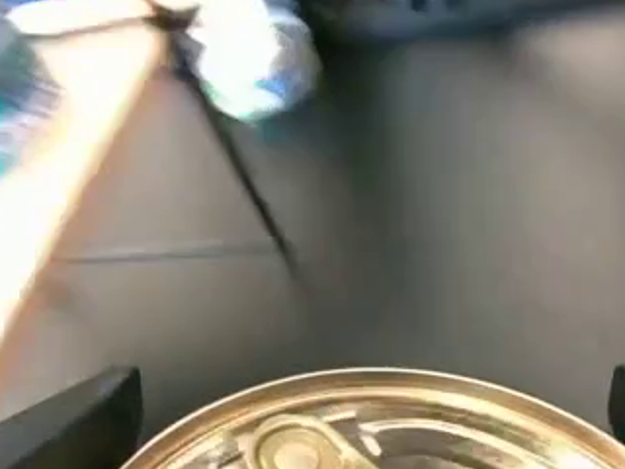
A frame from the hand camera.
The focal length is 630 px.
- I want to know how far the surface at column 608, row 358 is from the camera.
- approximately 268 millimetres
- Camera-to-surface at column 276, row 22 range?
- approximately 466 millimetres
- Is the camera closer to the surface at column 495, row 372 than to the surface at column 489, row 256?
- yep
- Report the depth value at the surface at column 219, row 432.
- approximately 97 millimetres
- Looking at this photo, what's the depth of the surface at column 444, row 45?
- approximately 457 millimetres
- Straight-line distance, the surface at column 276, row 22 to the surface at column 495, row 372?
- approximately 303 millimetres
